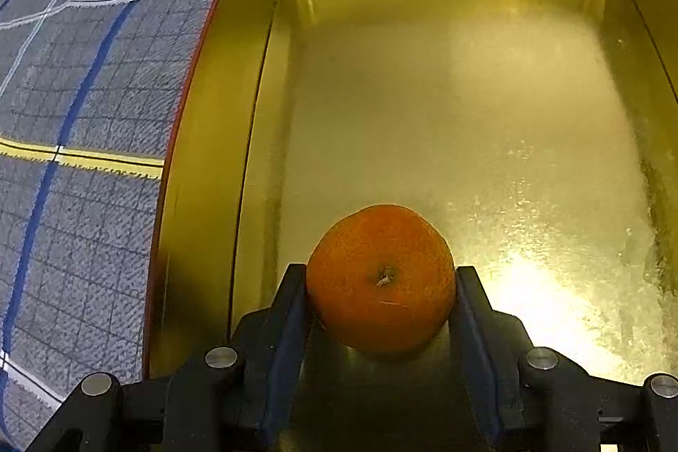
Prompt: please estimate depth for the round orange tangerine at x=379, y=279
Response: About 0.097 m.

Prompt: From this photo, how wide is the round orange tangerine at x=379, y=279?
Response: About 0.037 m.

Prompt: what depth is the gold tin tray at
Response: About 0.163 m.

